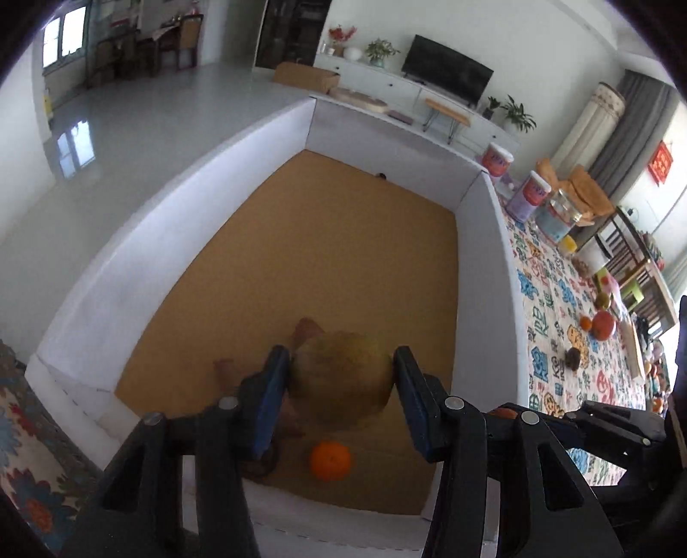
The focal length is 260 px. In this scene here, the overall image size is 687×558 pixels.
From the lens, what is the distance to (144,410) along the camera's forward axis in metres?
0.154

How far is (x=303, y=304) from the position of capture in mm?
250

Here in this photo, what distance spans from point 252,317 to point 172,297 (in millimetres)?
83

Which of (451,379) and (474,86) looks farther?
(474,86)

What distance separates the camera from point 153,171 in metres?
1.105

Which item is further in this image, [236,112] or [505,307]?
[236,112]

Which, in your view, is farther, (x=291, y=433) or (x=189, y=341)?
(x=189, y=341)

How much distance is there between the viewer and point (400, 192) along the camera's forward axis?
1.327ft

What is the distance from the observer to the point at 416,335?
0.264m

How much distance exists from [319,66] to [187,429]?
316.5 centimetres

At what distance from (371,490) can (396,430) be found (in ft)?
0.194

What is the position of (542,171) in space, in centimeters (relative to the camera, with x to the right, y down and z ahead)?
(162.5, -90.4, 151.9)

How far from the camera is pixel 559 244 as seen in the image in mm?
519

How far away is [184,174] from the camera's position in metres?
0.176

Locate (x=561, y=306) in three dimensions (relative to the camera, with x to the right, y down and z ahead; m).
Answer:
(0.435, 0.043, 0.385)

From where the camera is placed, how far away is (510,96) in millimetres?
1767

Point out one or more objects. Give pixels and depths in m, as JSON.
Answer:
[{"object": "round brownish-green fruit", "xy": [341, 380], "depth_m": 0.081}, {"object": "loose orange", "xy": [329, 460], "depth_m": 0.156}]

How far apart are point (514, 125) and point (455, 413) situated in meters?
3.096
